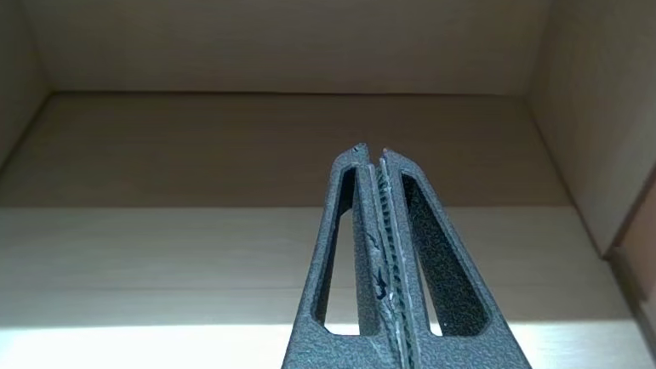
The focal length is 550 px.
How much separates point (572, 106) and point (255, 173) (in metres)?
0.651

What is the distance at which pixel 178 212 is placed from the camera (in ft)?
3.477

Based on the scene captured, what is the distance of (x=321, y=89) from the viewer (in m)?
1.330

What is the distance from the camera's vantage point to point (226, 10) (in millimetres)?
1194

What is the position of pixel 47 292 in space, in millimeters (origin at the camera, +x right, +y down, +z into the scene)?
(-471, 182, 924)

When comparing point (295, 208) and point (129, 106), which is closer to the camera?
point (295, 208)

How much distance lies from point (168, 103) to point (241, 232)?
452 millimetres

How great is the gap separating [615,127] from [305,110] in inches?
25.89

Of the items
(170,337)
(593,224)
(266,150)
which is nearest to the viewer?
(170,337)

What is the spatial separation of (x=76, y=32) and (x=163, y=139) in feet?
1.015

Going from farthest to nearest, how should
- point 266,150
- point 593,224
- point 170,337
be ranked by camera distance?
point 266,150 > point 593,224 > point 170,337

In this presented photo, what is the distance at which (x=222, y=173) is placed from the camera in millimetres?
1136

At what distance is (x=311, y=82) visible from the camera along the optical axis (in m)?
1.319

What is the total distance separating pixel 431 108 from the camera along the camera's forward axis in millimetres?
1308

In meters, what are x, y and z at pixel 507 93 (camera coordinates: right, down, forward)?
(0.441, -0.225, 1.345)

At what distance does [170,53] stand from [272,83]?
0.242 meters

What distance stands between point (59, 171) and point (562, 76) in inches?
41.64

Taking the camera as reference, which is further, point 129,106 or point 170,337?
point 129,106

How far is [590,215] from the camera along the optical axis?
1.015 metres

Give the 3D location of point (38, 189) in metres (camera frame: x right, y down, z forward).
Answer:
(-0.574, 0.009, 1.094)

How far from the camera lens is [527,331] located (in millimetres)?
885

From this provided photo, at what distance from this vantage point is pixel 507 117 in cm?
129.1
